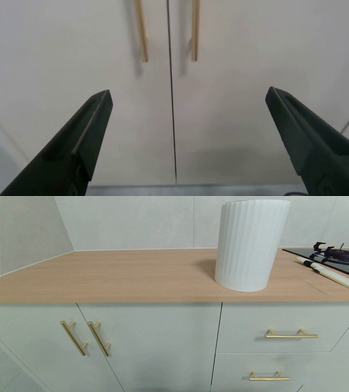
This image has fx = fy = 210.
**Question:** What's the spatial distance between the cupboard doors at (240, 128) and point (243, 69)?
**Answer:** 16.8 cm

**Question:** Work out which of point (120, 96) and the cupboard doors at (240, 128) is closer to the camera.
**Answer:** point (120, 96)

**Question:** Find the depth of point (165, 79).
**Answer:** 39.5 cm

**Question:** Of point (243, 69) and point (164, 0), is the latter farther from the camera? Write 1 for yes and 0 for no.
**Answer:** 0

